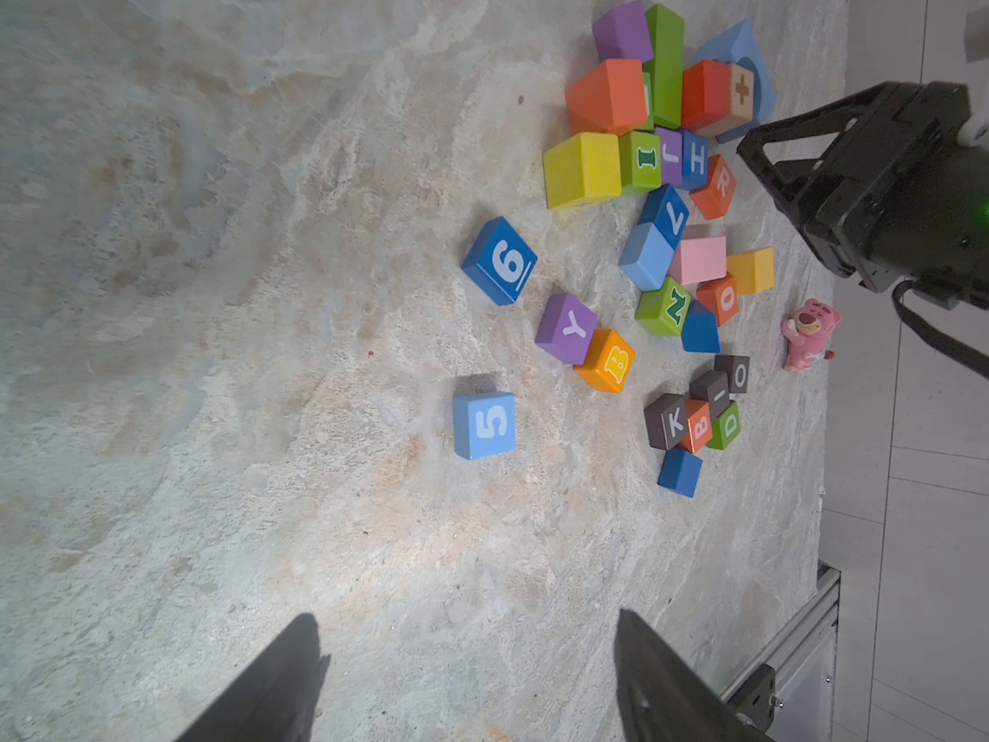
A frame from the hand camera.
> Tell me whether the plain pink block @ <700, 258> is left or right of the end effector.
right
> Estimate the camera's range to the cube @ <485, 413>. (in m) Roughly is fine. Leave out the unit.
0.21
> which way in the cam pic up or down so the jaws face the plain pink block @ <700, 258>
up
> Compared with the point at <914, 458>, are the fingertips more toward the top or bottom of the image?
bottom
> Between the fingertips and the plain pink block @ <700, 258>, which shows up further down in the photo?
the fingertips
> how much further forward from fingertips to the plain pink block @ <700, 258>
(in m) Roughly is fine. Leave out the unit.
0.24
